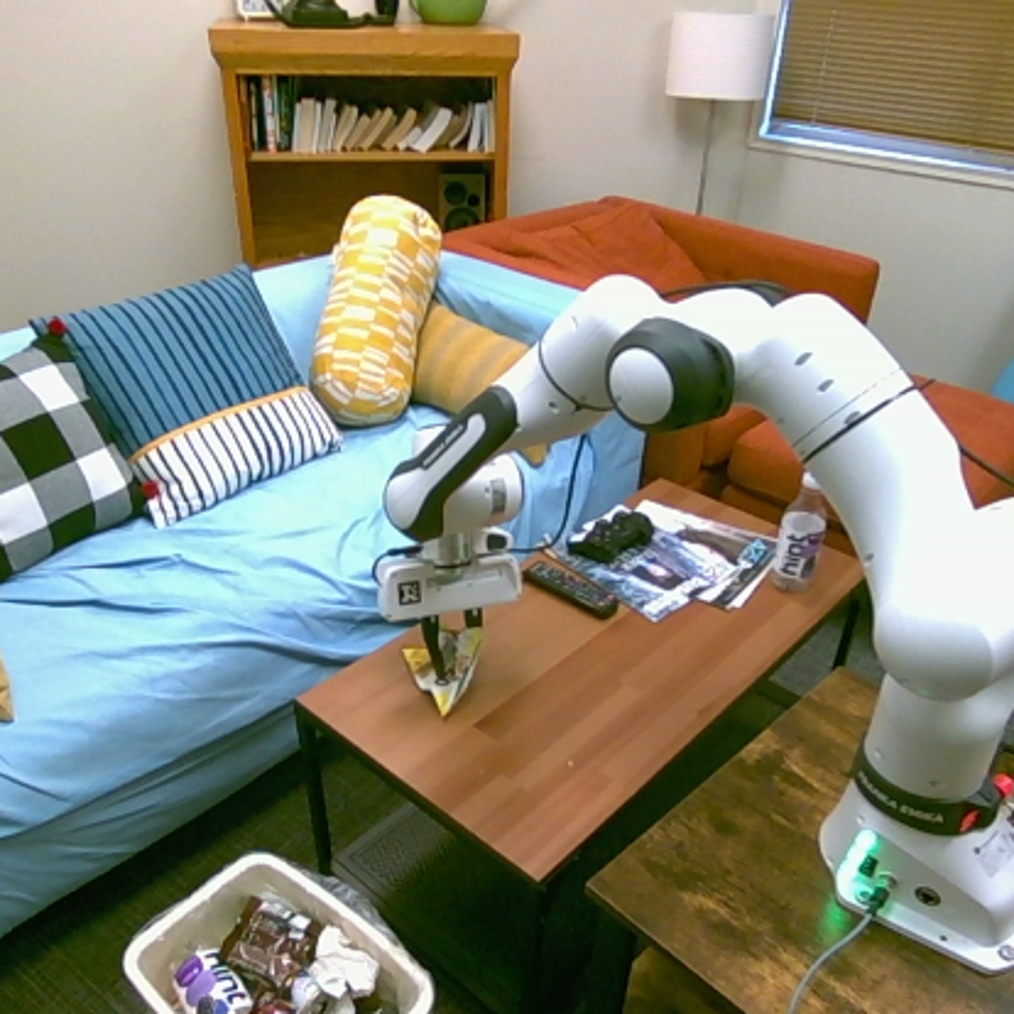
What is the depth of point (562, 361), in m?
0.989
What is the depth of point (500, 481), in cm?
119.4
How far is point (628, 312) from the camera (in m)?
0.934
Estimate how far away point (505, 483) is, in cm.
119.8
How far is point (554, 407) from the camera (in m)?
1.019
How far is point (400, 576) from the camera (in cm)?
129.2
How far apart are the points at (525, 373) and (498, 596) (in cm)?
40.2
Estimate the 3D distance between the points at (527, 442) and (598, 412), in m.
0.084
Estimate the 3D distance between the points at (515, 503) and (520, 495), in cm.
1.1
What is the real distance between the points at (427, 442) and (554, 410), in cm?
27.3
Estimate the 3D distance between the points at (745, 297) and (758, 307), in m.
0.015
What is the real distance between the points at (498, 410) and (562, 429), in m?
0.072
